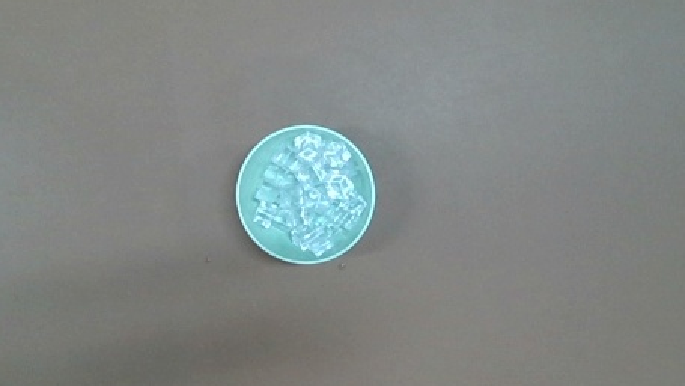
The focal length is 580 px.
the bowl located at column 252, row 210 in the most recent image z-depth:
582mm.
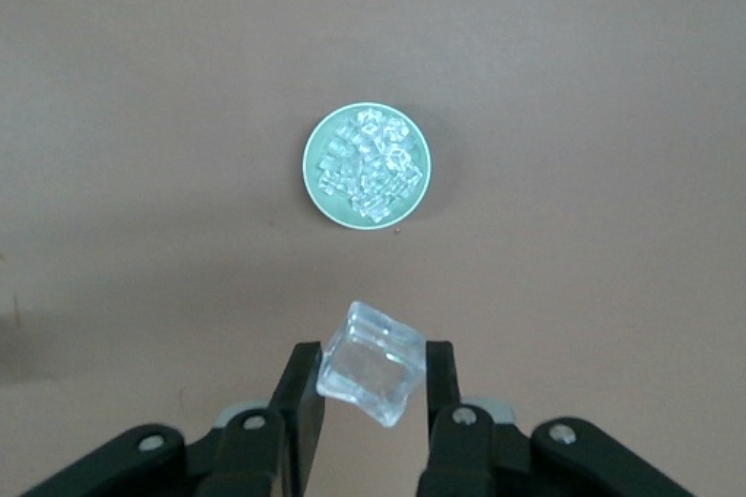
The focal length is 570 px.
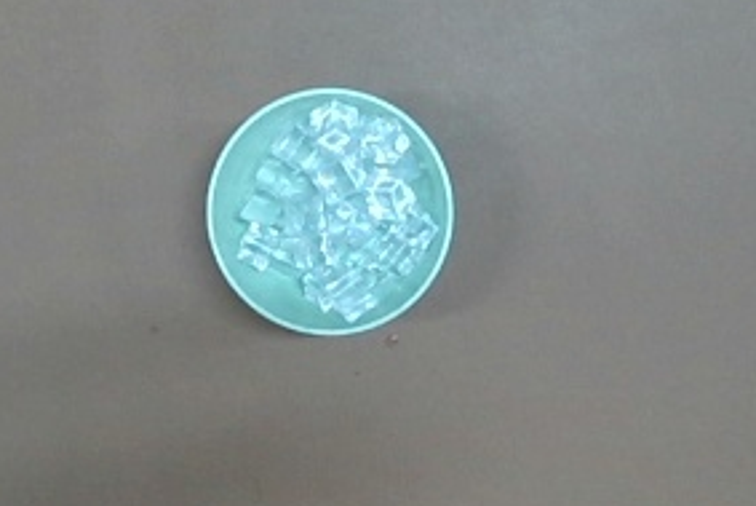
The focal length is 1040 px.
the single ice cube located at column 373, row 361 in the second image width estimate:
30mm.
